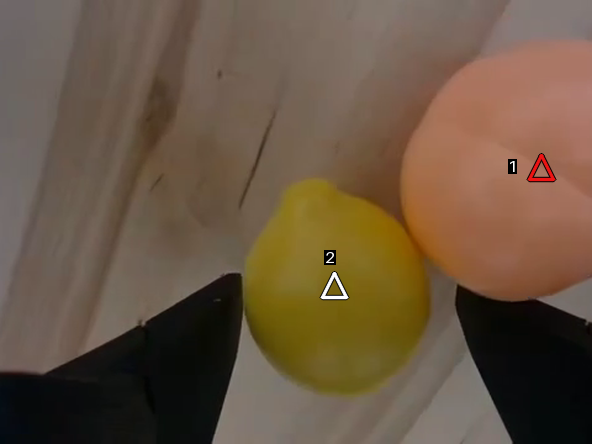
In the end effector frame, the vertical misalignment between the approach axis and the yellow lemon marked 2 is 0.013 meters up.
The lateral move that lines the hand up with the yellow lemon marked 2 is 0.006 meters to the left.
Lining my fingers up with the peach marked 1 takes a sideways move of 0.028 meters to the right.
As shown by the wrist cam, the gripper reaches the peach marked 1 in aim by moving up.
